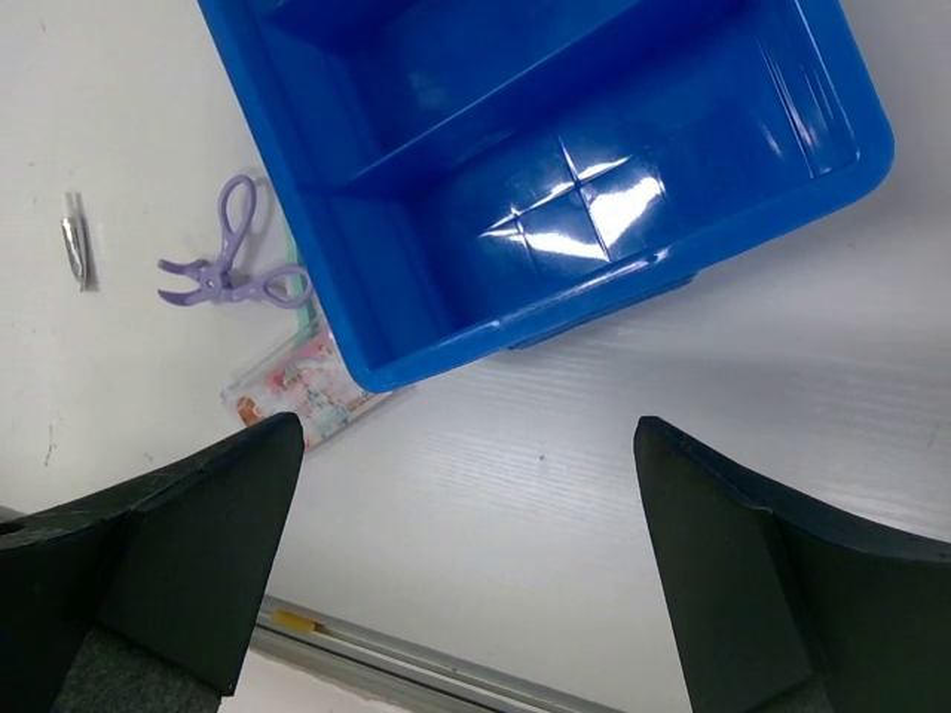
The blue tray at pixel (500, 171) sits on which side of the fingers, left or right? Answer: Right.
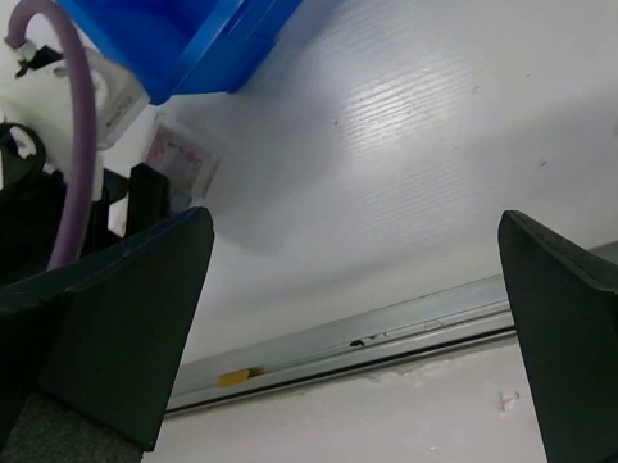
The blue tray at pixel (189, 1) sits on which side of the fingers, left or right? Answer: Left.
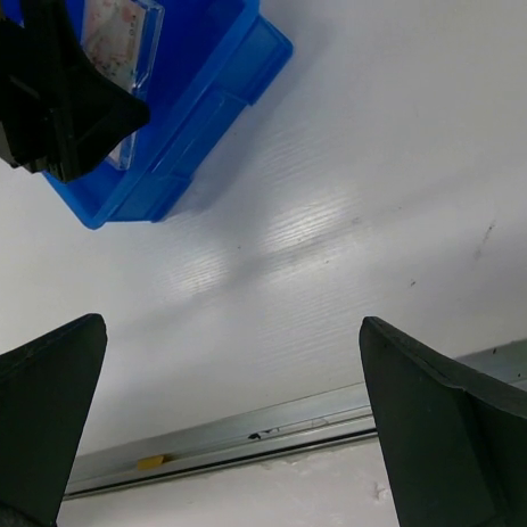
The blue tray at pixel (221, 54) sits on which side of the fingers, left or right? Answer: Left.
